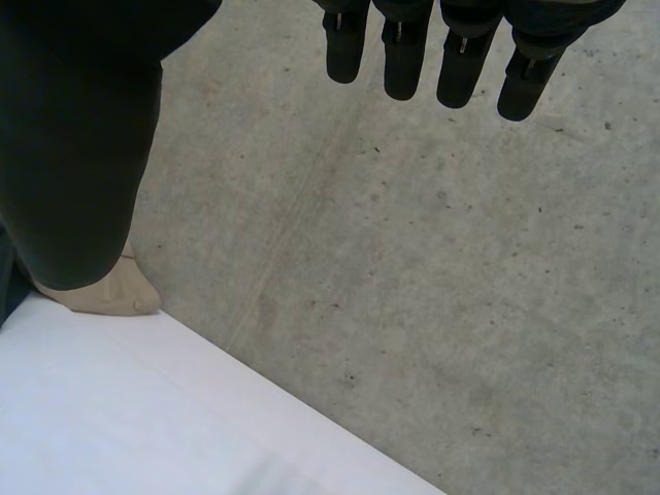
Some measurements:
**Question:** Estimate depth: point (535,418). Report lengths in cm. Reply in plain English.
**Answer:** Measured from the camera, point (535,418) is 59.0 centimetres away.

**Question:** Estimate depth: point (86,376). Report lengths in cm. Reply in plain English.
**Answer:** Measured from the camera, point (86,376) is 46.1 centimetres away.

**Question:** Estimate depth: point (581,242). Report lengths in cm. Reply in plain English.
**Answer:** Measured from the camera, point (581,242) is 58.8 centimetres away.

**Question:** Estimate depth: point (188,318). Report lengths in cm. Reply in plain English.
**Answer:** Measured from the camera, point (188,318) is 73.5 centimetres away.

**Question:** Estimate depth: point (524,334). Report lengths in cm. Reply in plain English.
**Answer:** Measured from the camera, point (524,334) is 60.0 centimetres away.

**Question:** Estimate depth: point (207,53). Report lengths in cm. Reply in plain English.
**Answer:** Measured from the camera, point (207,53) is 75.3 centimetres away.

